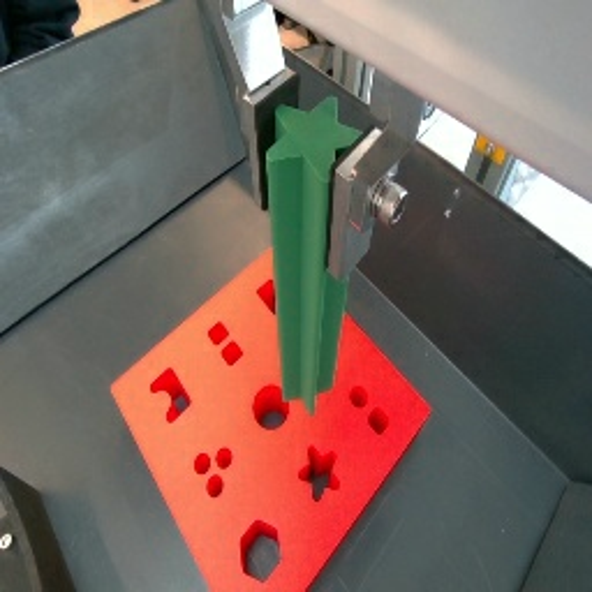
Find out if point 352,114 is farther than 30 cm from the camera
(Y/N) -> Y
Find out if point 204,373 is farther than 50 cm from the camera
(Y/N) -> N
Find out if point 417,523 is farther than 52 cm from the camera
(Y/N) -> N
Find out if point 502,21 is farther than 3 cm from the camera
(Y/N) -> Y
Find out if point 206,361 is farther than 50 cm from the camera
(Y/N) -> N
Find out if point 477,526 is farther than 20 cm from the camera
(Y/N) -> Y
